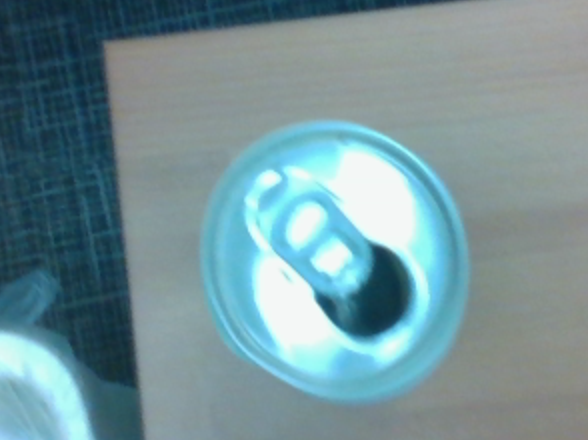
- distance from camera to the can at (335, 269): 37cm
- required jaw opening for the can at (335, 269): 8cm
